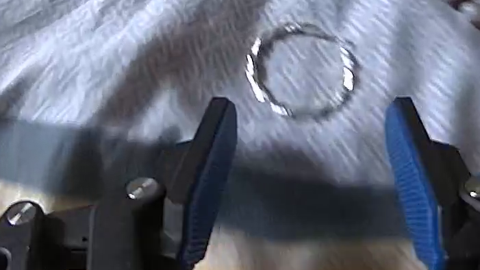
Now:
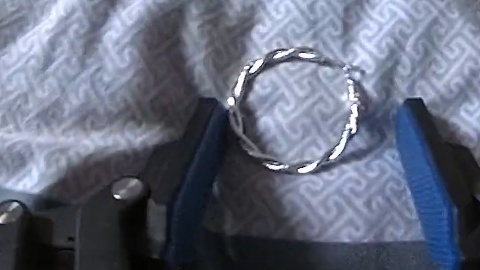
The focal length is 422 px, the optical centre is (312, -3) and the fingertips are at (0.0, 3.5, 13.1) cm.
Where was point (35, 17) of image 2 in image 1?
out of view
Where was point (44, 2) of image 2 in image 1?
out of view
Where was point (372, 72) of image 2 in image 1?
[360, 44]
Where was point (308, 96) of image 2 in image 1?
[310, 60]
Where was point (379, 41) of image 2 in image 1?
[365, 20]
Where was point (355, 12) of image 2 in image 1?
out of view
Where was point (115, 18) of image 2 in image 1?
out of view
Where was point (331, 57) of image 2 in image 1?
[328, 33]
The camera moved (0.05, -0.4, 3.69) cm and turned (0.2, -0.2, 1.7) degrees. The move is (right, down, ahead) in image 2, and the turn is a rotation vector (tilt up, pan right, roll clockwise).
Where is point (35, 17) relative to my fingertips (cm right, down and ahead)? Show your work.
Same point in image 1: out of view, so can't triangulate
Depth: about 11.2 cm
Right of the camera: about -8.7 cm
Down from the camera: about 0.6 cm
Offset = (right, down, depth) - fingertips = (-8.7, 0.6, 11.2) - (0.0, 3.5, 13.1) = (-8.7, -2.9, -1.9) cm
Would closing now pinch that exact spot? no
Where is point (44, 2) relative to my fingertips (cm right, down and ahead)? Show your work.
Same point in image 1: out of view, so can't triangulate
Depth: about 11.6 cm
Right of the camera: about -8.6 cm
Down from the camera: about 0.2 cm
Offset = (right, down, depth) - fingertips = (-8.6, 0.2, 11.6) - (0.0, 3.5, 13.1) = (-8.6, -3.3, -1.5) cm
Would closing now pinch that exact spot? no
